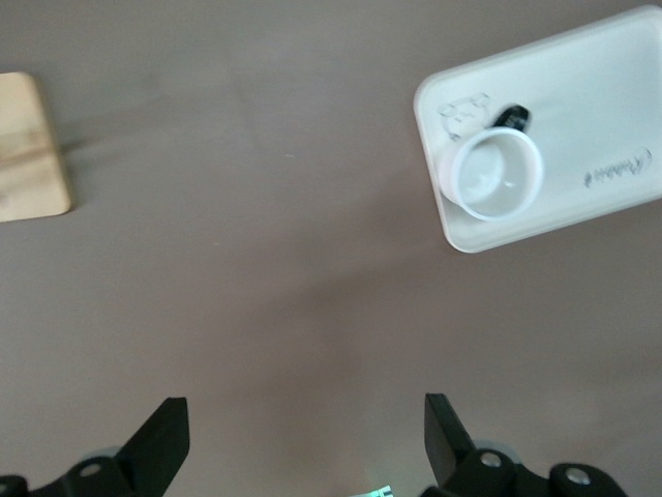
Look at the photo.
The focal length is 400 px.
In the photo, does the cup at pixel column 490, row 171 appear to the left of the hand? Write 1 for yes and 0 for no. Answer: 0
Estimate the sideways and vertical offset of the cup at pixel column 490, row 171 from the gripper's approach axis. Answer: Right by 8.0 in, up by 5.3 in.
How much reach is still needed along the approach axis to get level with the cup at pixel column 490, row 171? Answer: About 13.6 in.
